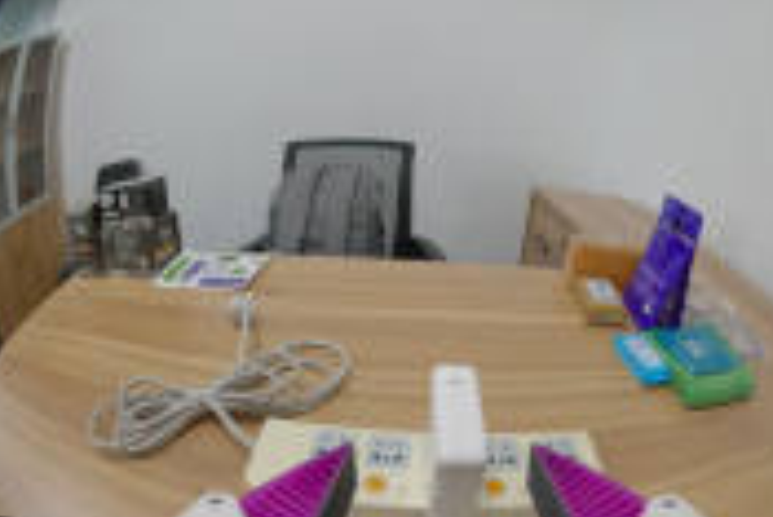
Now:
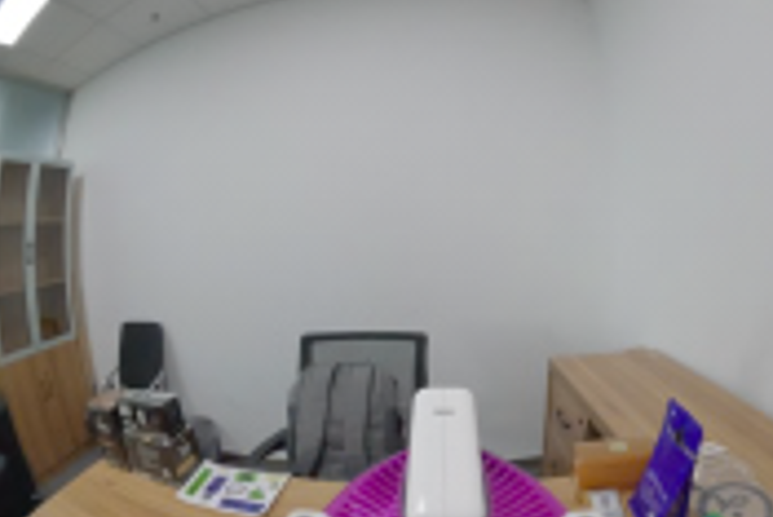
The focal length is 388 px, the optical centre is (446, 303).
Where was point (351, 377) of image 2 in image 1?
[336, 178]
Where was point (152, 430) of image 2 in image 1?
[134, 215]
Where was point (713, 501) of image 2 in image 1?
[703, 321]
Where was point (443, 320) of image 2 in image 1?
[428, 143]
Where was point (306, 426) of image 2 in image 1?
[288, 226]
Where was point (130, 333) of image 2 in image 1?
[106, 174]
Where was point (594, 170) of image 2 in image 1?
[595, 28]
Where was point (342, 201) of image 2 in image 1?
[336, 24]
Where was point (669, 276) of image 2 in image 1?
[659, 133]
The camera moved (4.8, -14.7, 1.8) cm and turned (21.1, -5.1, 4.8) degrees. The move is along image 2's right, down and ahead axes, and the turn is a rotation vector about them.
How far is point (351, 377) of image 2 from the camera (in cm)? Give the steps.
In image 1: (336, 178)
Lens distortion: too large to triangulate
Depth by eye ~ 105.7 cm
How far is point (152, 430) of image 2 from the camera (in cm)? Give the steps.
In image 1: (134, 215)
Lens distortion: too large to triangulate
Depth by eye ~ 50.4 cm
